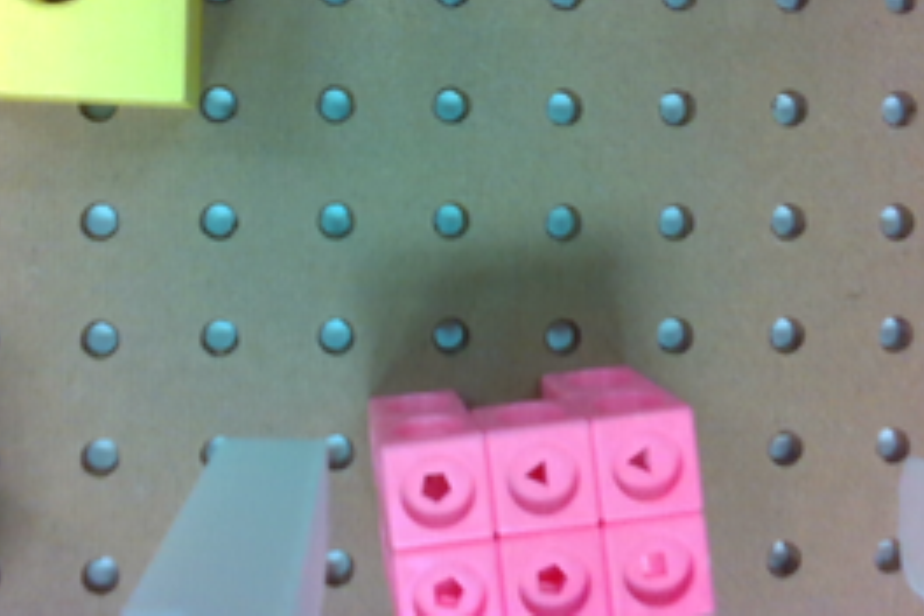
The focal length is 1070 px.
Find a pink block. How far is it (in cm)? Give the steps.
Position in the image: (540, 449)
Opposite edges: (529, 404), (548, 529)
Apparent size = sqrt((548 - 529)^2 + (529 - 404)^2) = 126 px
True size: about 2.4 cm
Depth = focal length * true size / apparent size = 1070 * 2.4 / 126 = 20.4 cm
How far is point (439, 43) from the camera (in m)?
0.235
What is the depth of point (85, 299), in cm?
23.1
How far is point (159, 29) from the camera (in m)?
0.201
